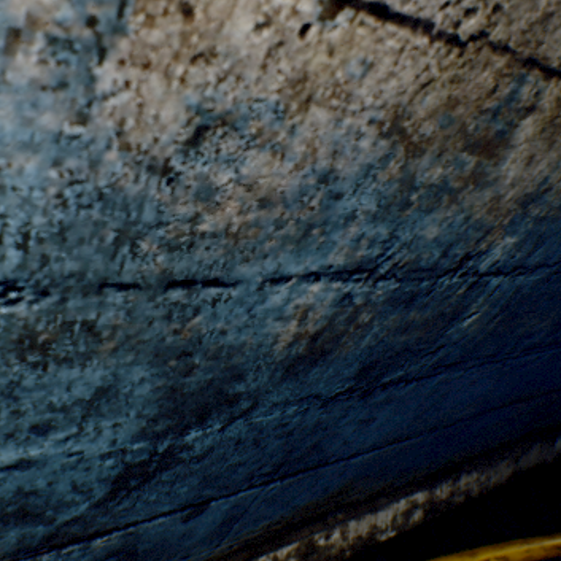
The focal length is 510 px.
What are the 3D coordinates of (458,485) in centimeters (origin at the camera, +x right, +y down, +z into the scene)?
(70, 82, 233)

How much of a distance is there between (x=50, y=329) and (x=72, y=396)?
14cm

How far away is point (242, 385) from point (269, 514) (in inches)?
29.5

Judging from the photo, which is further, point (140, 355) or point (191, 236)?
point (140, 355)

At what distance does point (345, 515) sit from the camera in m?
1.85

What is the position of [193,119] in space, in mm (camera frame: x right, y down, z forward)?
(-77, -141, 427)

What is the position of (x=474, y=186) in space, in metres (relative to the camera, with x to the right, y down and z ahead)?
(0.27, -0.14, 0.76)

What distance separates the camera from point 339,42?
0.45 meters

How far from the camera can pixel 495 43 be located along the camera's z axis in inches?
22.3

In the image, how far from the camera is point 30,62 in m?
0.32

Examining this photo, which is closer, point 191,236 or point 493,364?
point 191,236

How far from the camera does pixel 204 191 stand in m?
0.49

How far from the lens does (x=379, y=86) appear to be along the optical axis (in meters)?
0.52

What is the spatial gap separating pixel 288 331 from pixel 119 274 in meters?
0.33

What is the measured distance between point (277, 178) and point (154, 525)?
2.79 ft

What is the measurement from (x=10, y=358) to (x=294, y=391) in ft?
1.79

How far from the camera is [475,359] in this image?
1368 mm

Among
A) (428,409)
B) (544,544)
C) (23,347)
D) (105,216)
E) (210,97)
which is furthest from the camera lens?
(544,544)

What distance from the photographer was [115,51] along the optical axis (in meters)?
0.35

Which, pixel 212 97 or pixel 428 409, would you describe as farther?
pixel 428 409

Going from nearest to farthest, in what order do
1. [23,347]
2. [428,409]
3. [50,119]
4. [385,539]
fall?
[50,119] < [23,347] < [428,409] < [385,539]

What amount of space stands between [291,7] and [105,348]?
0.42m

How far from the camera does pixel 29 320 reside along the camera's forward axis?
19.3 inches
